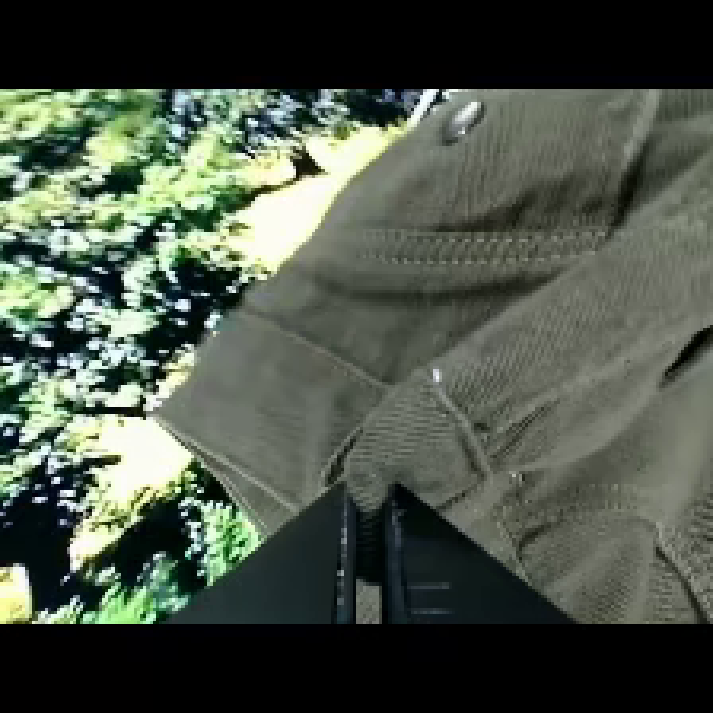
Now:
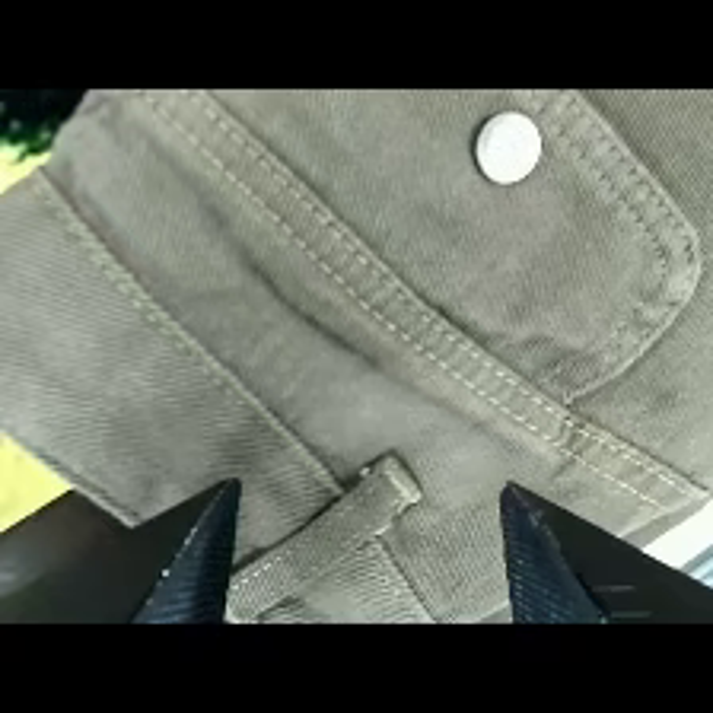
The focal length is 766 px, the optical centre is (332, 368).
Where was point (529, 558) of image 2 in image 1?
on the gripper
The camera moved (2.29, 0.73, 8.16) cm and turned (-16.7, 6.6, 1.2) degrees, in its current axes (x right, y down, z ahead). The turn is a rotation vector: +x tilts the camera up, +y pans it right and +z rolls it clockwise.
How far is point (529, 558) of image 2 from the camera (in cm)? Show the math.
In image 1: it moves with the camera, so can't triangulate
Depth ≈ 10.1 cm
